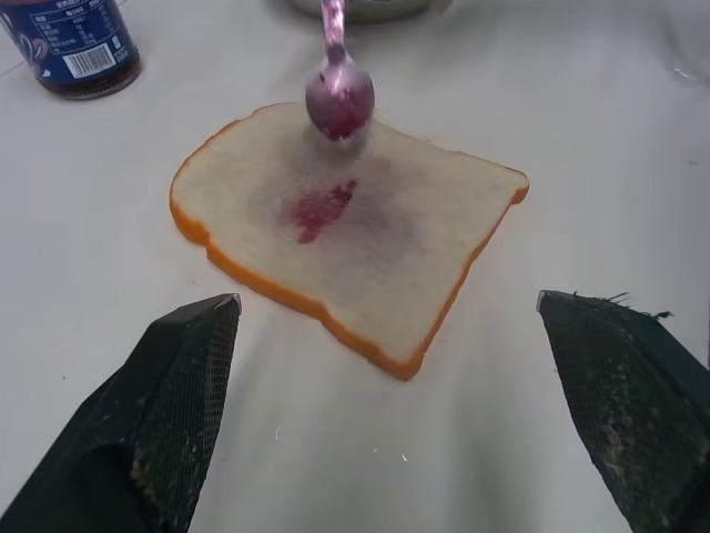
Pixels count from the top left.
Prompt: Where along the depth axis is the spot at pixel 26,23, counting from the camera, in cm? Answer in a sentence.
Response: In camera coordinates, the spot at pixel 26,23 has a depth of 21.3 cm.

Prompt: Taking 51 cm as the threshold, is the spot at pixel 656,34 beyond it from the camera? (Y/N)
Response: N

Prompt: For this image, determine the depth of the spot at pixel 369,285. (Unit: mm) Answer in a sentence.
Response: The spot at pixel 369,285 is at a depth of 163 mm.

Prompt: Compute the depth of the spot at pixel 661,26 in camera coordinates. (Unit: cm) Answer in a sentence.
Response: Along the camera's viewing axis, the spot at pixel 661,26 is 27.8 cm out.

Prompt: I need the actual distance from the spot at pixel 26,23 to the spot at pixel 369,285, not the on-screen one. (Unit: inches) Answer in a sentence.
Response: The 3D distance between the spot at pixel 26,23 and the spot at pixel 369,285 comes to 8.5 in.

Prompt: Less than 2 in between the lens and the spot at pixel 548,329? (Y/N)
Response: N

